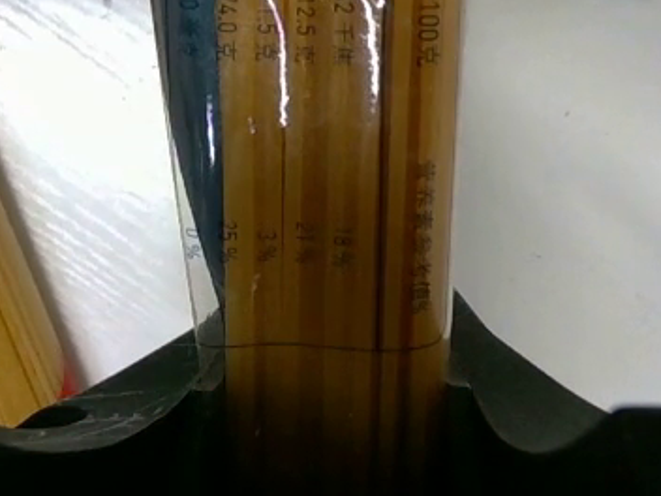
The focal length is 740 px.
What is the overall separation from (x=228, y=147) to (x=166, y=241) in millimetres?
147

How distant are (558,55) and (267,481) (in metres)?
0.180

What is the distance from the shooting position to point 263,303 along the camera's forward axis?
8.7 cm

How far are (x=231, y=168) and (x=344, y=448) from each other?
3.6cm

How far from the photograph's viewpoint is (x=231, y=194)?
84 mm

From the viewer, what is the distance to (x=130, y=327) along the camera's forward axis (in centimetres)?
22.7

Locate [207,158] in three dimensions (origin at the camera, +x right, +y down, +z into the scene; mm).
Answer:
(-14, -10, 84)

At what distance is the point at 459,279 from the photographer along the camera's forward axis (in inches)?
9.20

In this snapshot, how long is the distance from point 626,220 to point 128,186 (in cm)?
15.7

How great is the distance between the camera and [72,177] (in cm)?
22.0

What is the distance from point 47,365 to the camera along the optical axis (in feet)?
0.695

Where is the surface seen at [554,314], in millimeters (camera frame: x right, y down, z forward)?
(73, 22, 238)

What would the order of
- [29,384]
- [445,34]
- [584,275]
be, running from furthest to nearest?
[584,275] → [29,384] → [445,34]

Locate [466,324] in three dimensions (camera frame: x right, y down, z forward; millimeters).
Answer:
(21, 11, 112)

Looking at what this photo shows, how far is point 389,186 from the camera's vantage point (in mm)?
81

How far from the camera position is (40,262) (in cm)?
22.1

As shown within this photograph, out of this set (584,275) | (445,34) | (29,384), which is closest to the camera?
(445,34)

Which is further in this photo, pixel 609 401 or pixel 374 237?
pixel 609 401

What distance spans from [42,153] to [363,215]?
0.163 metres

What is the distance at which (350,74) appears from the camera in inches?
3.07

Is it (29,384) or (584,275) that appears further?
(584,275)

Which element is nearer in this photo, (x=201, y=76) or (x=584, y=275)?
(x=201, y=76)
